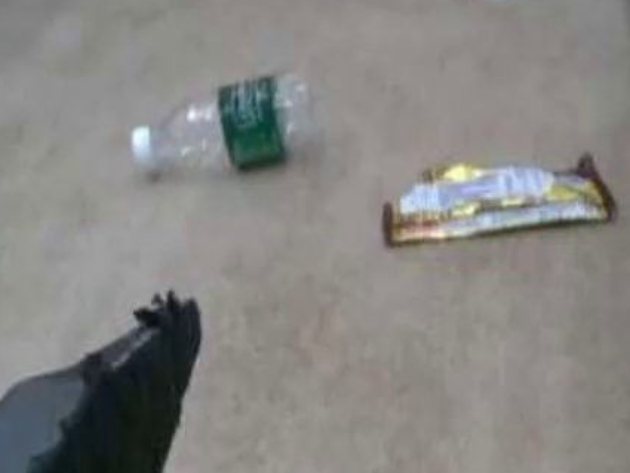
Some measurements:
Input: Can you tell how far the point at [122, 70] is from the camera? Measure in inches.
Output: 38
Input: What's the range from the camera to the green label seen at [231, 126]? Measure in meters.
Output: 0.73
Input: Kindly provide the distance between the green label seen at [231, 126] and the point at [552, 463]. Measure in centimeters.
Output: 41
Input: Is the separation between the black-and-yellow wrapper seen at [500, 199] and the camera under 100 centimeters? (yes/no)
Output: Yes.
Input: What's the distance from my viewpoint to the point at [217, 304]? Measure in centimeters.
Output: 63
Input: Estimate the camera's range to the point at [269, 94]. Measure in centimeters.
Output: 73
